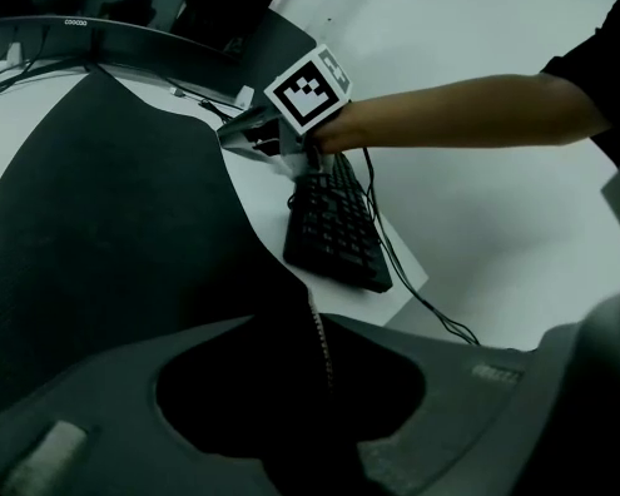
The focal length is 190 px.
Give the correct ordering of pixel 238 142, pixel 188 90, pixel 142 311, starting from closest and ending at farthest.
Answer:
pixel 142 311 < pixel 238 142 < pixel 188 90

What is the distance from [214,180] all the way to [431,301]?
624 millimetres

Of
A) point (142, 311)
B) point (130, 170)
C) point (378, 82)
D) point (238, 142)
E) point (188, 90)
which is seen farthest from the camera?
point (378, 82)

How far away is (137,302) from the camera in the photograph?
0.096m

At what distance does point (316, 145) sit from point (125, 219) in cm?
23.5

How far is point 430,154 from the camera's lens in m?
0.462

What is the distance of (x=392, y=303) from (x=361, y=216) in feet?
0.465

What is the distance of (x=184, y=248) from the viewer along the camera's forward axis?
138 mm

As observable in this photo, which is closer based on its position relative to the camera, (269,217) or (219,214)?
(219,214)

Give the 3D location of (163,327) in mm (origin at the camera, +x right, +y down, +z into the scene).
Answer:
(-99, 59, 107)

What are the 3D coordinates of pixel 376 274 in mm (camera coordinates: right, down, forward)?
(78, 32, 219)

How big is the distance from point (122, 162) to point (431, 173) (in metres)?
0.659

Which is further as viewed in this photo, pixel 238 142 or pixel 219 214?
pixel 238 142

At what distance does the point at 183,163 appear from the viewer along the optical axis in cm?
18.2

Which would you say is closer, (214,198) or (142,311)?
(142,311)

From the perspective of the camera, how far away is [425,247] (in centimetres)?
51.9

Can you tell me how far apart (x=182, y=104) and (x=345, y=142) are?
32.9 cm

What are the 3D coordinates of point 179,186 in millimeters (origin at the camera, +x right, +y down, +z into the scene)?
(-137, -62, 164)

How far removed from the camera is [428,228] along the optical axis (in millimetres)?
505

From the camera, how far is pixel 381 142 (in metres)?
0.209

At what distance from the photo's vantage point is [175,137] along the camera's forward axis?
0.195 m

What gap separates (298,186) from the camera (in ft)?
0.917
